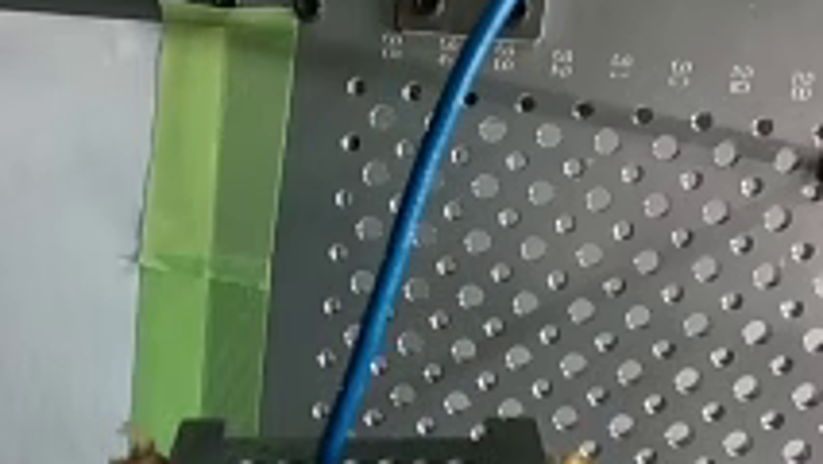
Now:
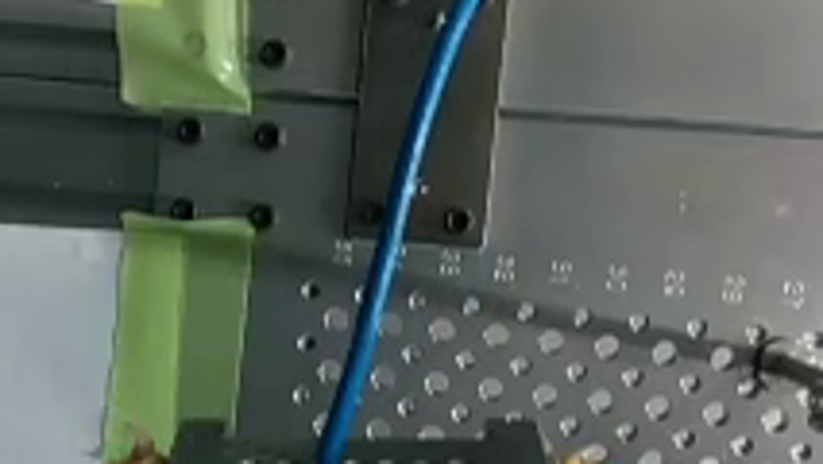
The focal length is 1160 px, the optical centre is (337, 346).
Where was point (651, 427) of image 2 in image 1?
[707, 231]
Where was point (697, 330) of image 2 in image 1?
[762, 129]
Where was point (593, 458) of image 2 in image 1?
[645, 265]
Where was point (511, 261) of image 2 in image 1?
[569, 55]
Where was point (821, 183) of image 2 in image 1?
out of view
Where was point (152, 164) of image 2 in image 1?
out of view
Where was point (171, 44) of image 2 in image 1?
out of view
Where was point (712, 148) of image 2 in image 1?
out of view
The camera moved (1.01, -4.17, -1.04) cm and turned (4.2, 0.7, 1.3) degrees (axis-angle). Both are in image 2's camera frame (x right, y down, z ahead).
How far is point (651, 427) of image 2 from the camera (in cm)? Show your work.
Match in image 1: (707, 231)
Lens distortion: small
Corrected for the turn = (707, 231) rotated by (-4.2, -0.7, -1.3) degrees = (688, 309)
Disparity in y = 309 - 427 = -118 px
Pixels from centre = 309 - 346 = -37 px
Depth = (focal length × move down - pixels from centre × move ahead) / disparity = (1160 × (-4.17) - (-37) × (-1.04)) / (-118) = (-4837.2 - 38.48) / (-118) = -4875.68 / (-118) = 41.3 cm
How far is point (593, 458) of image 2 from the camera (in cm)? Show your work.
Match in image 1: (645, 265)
Lens distortion: small
Corrected for the turn = (645, 265) rotated by (-4.2, -0.7, -1.3) degrees = (628, 344)
Disparity in y = 344 - 458 = -114 px
Pixels from centre = 344 - 346 = -2 px
Depth = (focal length × move down - pixels from centre × move ahead) / disparity = (1160 × (-4.17) - (-2) × (-1.04)) / (-114) = (-4837.2 - 2.08) / (-114) = -4839.28 / (-114) = 42.4 cm
